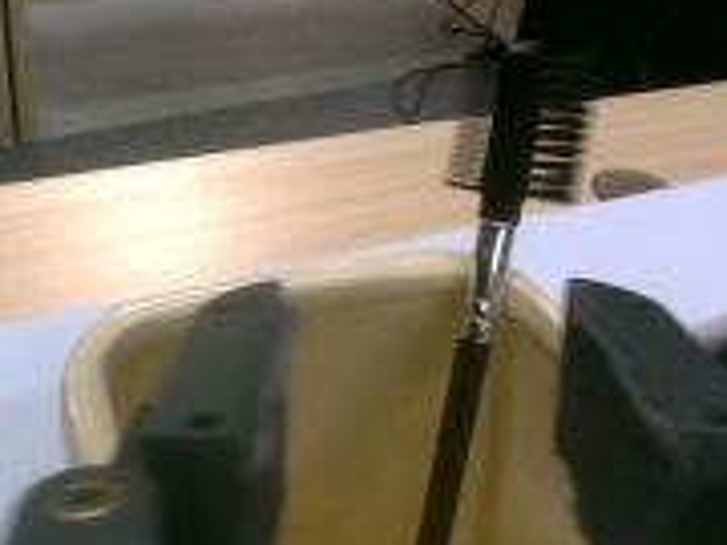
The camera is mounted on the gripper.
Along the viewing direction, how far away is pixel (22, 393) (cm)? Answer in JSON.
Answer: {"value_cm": 24.6}
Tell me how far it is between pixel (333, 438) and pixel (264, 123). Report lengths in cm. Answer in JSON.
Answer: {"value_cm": 152.4}
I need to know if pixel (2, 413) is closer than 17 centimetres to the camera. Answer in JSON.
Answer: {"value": false}
